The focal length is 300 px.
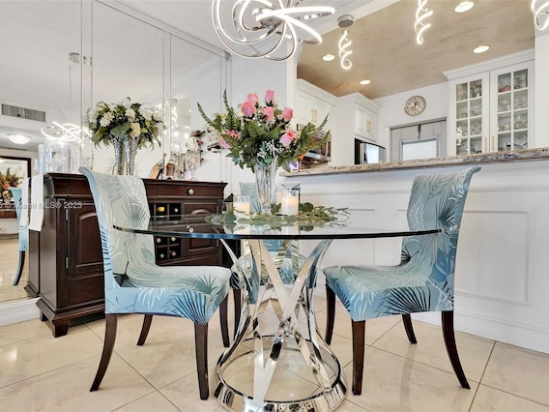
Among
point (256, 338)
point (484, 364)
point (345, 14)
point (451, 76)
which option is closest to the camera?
point (256, 338)

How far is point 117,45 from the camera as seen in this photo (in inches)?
103

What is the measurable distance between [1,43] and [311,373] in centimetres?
291

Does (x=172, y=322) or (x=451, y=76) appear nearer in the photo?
(x=172, y=322)

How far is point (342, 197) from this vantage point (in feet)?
8.19

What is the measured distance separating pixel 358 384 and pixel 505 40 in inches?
159

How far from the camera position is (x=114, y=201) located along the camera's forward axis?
1.46 m

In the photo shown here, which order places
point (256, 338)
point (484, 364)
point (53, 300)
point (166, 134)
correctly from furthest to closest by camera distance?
point (166, 134) → point (53, 300) → point (484, 364) → point (256, 338)

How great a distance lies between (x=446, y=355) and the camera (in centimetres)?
163

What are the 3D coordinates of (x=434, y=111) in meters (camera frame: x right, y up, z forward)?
(2.44, 1.44, 4.63)

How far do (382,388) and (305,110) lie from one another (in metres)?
3.41

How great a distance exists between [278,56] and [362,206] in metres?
1.78

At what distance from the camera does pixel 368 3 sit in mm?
2371

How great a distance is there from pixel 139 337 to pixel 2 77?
79.2 inches

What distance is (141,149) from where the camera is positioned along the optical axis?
2.64 m

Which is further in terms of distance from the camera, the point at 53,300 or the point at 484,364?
the point at 53,300

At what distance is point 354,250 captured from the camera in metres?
2.50

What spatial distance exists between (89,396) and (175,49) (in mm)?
2960

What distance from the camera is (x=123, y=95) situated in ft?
8.47

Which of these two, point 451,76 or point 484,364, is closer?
point 484,364

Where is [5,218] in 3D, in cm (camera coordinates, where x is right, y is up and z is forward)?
(-189, -8, 207)

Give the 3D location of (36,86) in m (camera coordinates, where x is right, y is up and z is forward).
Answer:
(-1.76, 0.88, 2.18)

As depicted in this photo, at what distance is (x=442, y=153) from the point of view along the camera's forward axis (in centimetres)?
462
